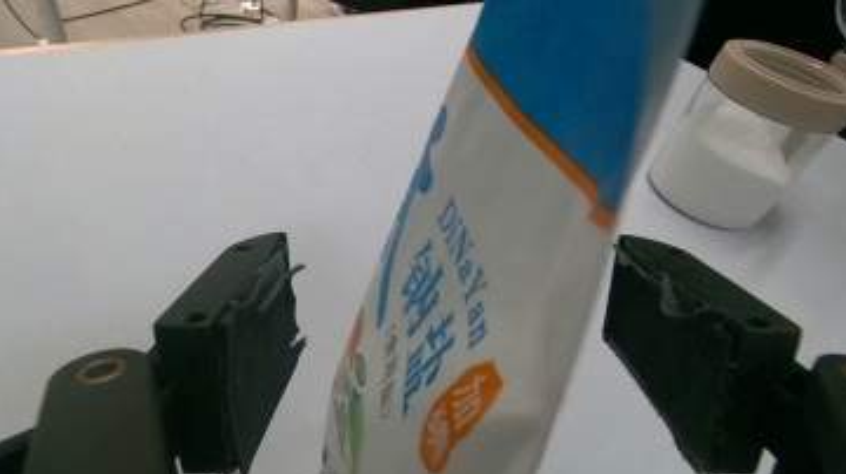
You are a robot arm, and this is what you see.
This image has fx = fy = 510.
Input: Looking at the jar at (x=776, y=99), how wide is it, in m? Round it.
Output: 0.07m.
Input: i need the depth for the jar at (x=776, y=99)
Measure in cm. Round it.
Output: 27cm.
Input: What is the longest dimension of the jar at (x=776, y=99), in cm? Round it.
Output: 12cm.
